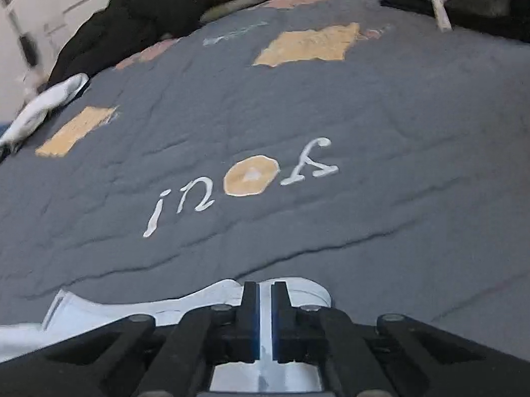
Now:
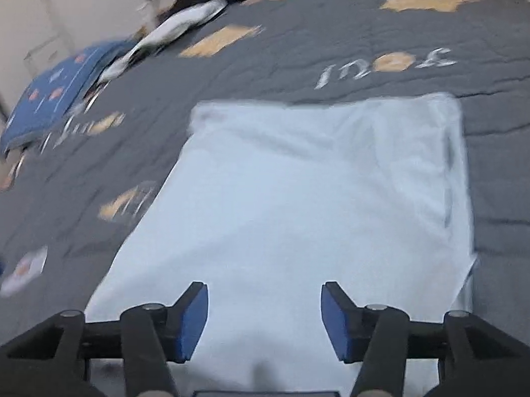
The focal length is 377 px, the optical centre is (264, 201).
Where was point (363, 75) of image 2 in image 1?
[206, 207]
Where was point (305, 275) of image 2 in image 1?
out of view
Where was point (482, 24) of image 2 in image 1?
[381, 77]
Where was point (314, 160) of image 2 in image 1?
out of view
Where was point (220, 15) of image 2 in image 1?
[82, 92]
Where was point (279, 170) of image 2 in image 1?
out of view
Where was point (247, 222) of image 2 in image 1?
out of view
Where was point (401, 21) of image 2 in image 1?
[273, 87]
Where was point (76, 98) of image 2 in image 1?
out of view
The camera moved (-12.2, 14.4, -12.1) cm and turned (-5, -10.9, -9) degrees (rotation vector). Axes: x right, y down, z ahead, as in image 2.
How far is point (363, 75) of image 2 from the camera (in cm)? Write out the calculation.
In image 1: (206, 207)
Lens distortion: too large to triangulate
Depth: about 48.7 cm
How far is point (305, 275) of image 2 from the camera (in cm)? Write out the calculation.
In image 1: out of view, so can't triangulate
Depth: about 22.5 cm
